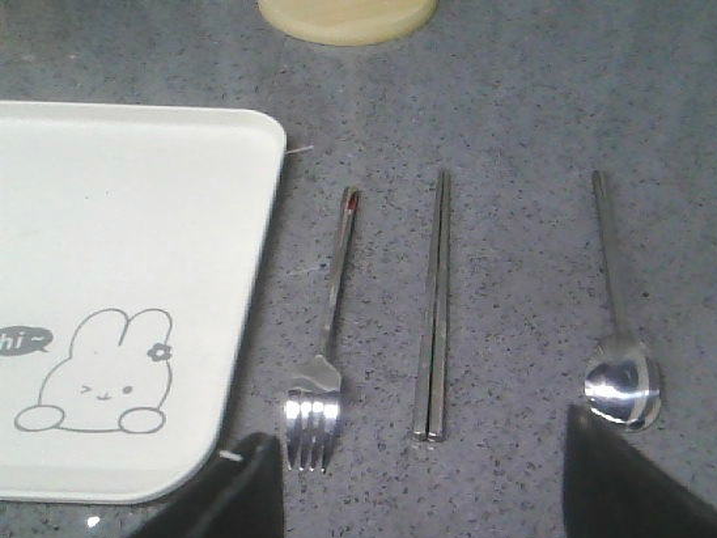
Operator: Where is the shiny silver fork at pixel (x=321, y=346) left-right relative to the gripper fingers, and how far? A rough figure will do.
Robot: Left: 5 cm
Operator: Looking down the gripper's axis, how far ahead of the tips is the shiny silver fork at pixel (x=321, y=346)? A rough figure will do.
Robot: 20 cm
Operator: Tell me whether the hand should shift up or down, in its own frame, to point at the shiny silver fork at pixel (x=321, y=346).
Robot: Down
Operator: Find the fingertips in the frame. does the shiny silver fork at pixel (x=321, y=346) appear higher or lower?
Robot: Higher
